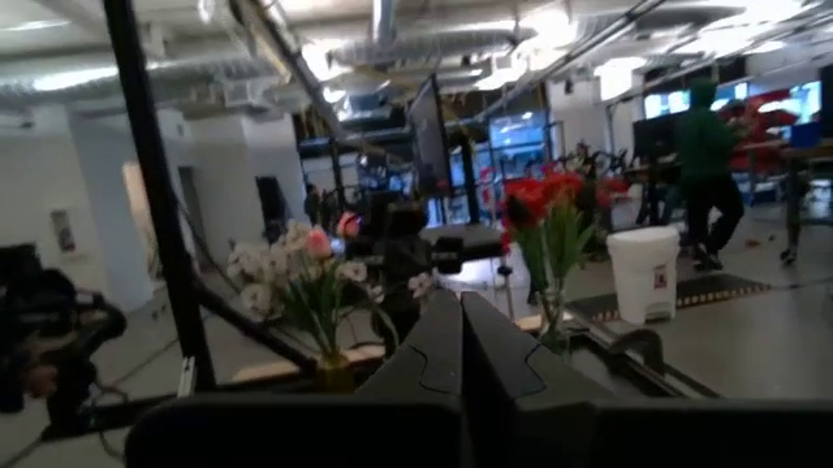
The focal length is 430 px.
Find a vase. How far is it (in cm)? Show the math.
Location: (333, 371)
Edge pixels: (316, 373), (353, 373)
Size in the image = 353 - 316 = 37 px
Actual size ≈ 5.9 cm
Depth = focal length · actual size / size in the image = 430 · 5.9 / 37 = 68.6 cm
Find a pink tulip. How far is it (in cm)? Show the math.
Location: (319, 248)
Edge pixels: (314, 227), (321, 259)
Size in the image = √((321 - 314)² + (259 - 227)²) = 33 px
Actual size ≈ 4.4 cm
Depth = focal length · actual size / size in the image = 430 · 4.4 / 33 = 57.3 cm
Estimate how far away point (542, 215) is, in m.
0.661
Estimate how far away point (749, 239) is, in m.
4.483
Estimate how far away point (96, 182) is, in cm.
498.5
